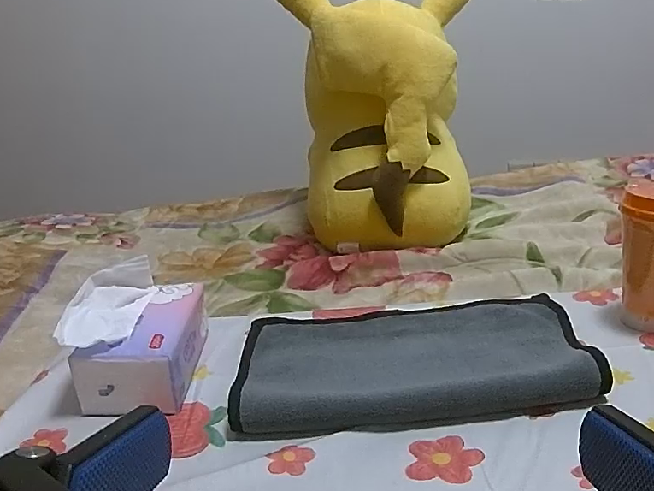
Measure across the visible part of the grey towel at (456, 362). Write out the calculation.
Real span ≈ 29.4 cm
Opposite edges: (235, 381), (599, 351)
Span in pixels = sqrt((599 - 235)^2 + (381 - 351)^2) = 365 px
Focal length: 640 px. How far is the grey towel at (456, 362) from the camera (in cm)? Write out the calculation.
Depth = focal length * real span / span in pixels = 640 * 29.4 / 365 = 51.6 cm
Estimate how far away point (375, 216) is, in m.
0.830
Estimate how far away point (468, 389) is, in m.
0.468
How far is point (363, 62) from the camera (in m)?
0.778
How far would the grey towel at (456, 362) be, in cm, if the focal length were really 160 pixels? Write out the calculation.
Depth = focal length * real span / span in pixels = 160 * 29.4 / 365 = 12.9 cm
